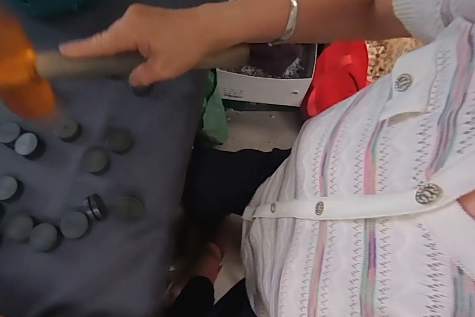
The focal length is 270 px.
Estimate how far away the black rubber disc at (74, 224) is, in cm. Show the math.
Edge pixels: (59, 225), (89, 225)
Real size ≈ 3.7 cm
Apparent size = 89 − 59 = 30 px
Depth = focal length × real size / apparent size = 270 × 3.7 / 30 = 33.3 cm
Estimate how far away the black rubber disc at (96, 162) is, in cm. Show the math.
Edge pixels: (82, 161), (110, 161)
Real size ≈ 3.8 cm
Apparent size = 110 − 82 = 28 px
Depth = focal length × real size / apparent size = 270 × 3.8 / 28 = 36.6 cm
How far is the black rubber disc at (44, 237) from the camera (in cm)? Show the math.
Edge pixels: (29, 238), (60, 238)
Real size ≈ 3.8 cm
Apparent size = 60 − 29 = 31 px
Depth = focal length × real size / apparent size = 270 × 3.8 / 31 = 33.1 cm
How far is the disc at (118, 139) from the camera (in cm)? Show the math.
Edge pixels: (106, 141), (134, 141)
Real size ≈ 3.8 cm
Apparent size = 134 − 106 = 28 px
Depth = focal length × real size / apparent size = 270 × 3.8 / 28 = 36.6 cm
